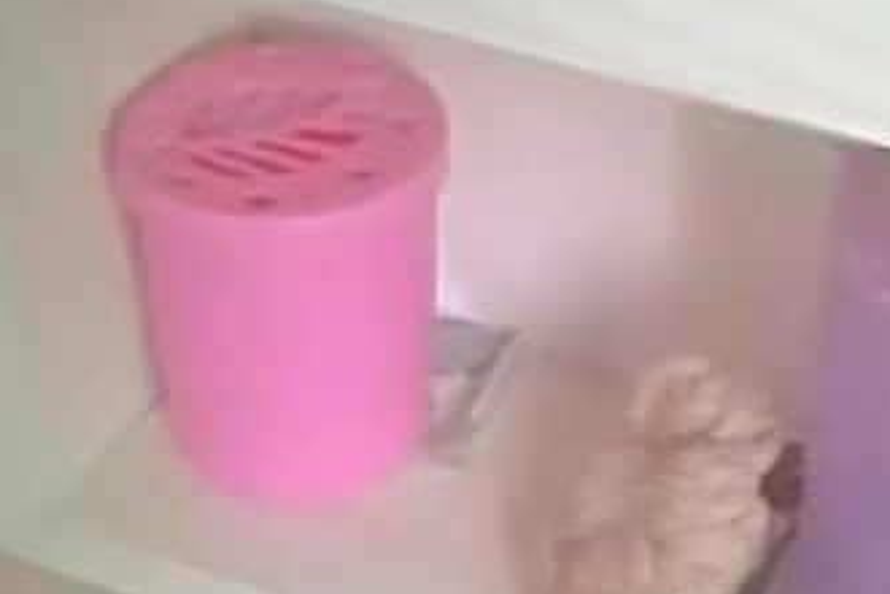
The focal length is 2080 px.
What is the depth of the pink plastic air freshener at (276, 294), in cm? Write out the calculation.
Edge pixels: (276, 24), (276, 503)
True size ≈ 9.9 cm
Size in pixels = 503 - 24 = 479 px
Depth = focal length · true size / size in pixels = 2080 · 9.9 / 479 = 43.0 cm
